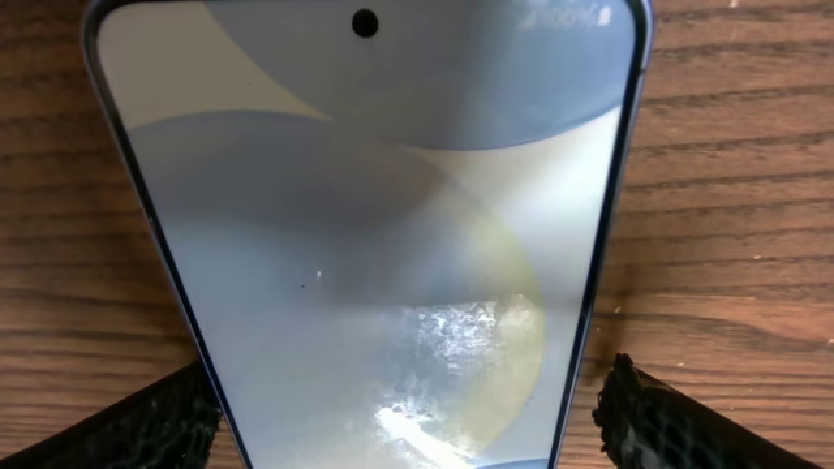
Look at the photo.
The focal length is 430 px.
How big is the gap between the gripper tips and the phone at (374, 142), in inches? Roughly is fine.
About 2 in straight-line.
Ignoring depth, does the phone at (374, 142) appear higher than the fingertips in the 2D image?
Yes.
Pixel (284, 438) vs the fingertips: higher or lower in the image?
Pixel (284, 438) is lower in the image.
